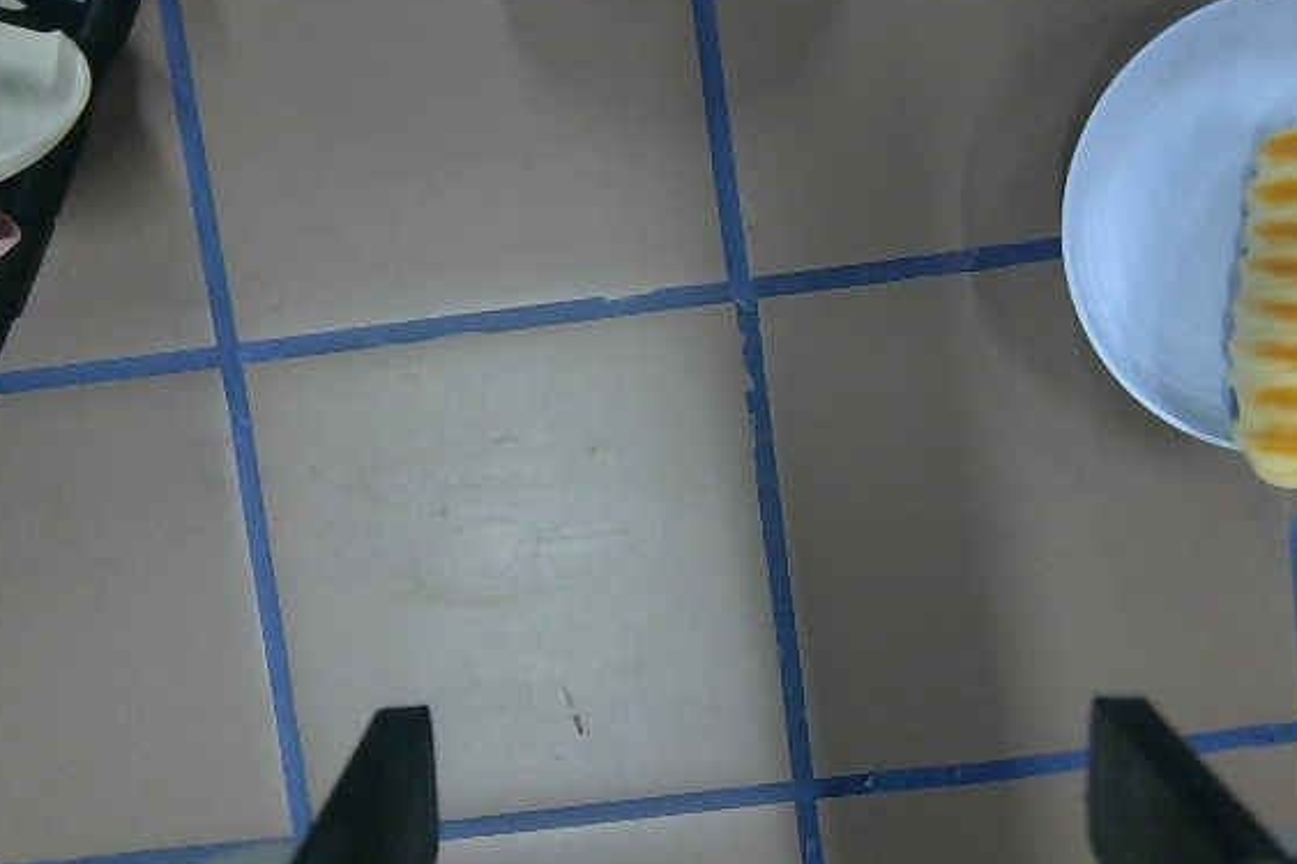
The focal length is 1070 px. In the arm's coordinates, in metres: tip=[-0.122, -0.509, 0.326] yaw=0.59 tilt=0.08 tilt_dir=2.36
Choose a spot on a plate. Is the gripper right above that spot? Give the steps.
Plate: pixel (1268, 61)
Where the gripper would land: (717, 439)
Gap right in the image ≈ 0.247 m
Gap up in the image ≈ 0.164 m
Image right, in the arm's axes = (cos(yaw), sin(yaw)) = (cos(0.59), sin(0.59)) = (0.831, 0.556)
Image up, in the arm's axes = (-sin(yaw), cos(yaw)) = (-0.556, 0.831)
Move = gap right * image right + gap up * image up = 0.247 * (0.831, 0.556) + 0.164 * (-0.556, 0.831) = (0.114, 0.274) m
Target = tip + move = (-0.122, -0.509) + (0.114, 0.274) = (-0.008, -0.235) m
Distance to move = sqrt(0.114^2 + 0.274^2) = 0.297 m
Lined up (within 0.02 m)? 0.297 >= 0.02, so no
